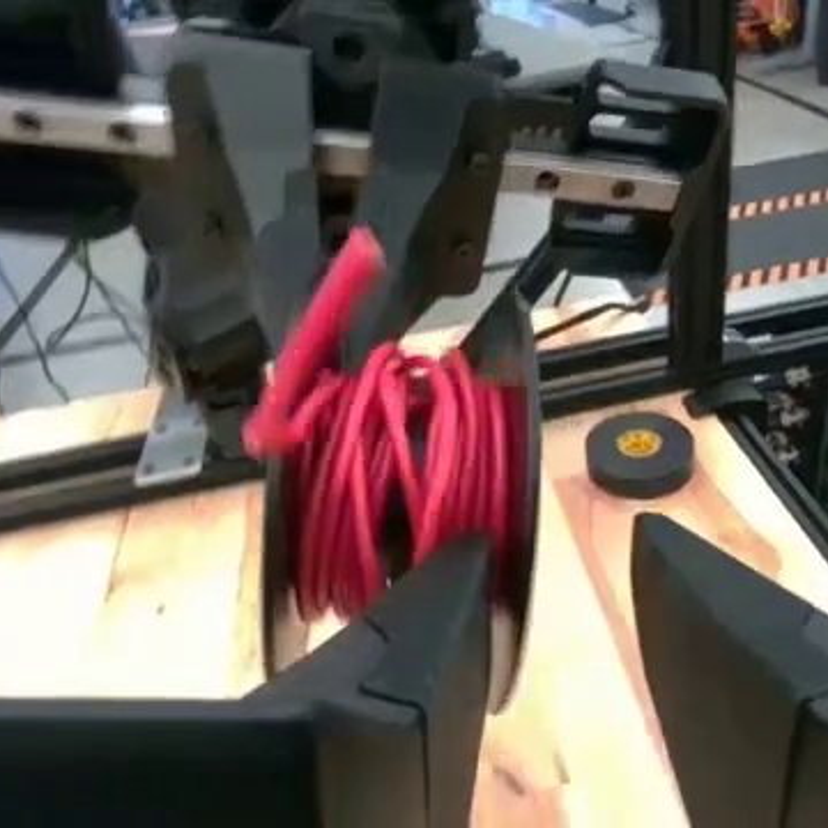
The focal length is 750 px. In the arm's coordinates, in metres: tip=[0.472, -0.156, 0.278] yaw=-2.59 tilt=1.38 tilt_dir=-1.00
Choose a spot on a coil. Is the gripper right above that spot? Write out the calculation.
Coil: at (394, 470)
Spot straight below the gripper: below the image
Offset right in the image ≈ -0.025 m
Offset up in the image ≈ 0.007 m
Image right, in the arm's axes = (cos(yaw), sin(yaw)) = (cos(-2.59), sin(-2.59)) = (-0.852, -0.524)
Image up, in the arm's axes = (-sin(yaw), cos(yaw)) = (0.524, -0.852)
Move = offset right · image right + offset up · image up = -0.025 · (-0.852, -0.524) + 0.007 · (0.524, -0.852) = (0.025, 0.007) m
Goal = tip + move = (0.472, -0.156) + (0.025, 0.007) = (0.497, -0.149) m
Distance to move = √(0.025² + 0.007²) = 0.026 m
Lined up (within 0.02 m)? 0.026 ≥ 0.02, so no
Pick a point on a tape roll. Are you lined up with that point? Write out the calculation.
Tape roll: at (642, 451)
Spot straight below the gripper: below the image
Offset right in the image ≈ 0.061 m
Offset up in the image ≈ 0.361 m
Image right, in the arm's axes = (cos(yaw), sin(yaw)) = (cos(-2.59), sin(-2.59)) = (-0.852, -0.524)
Image up, in the arm's axes = (-sin(yaw), cos(yaw)) = (0.524, -0.852)
Move = offset right · image right + offset up · image up = 0.061 · (-0.852, -0.524) + 0.361 · (0.524, -0.852) = (0.137, -0.340) m
Goal = tip + move = (0.472, -0.156) + (0.137, -0.340) = (0.609, -0.496) m
Distance to move = √(0.137² + (-0.340)²) = 0.367 m
Lined up (within 0.02 m)? 0.367 ≥ 0.02, so no
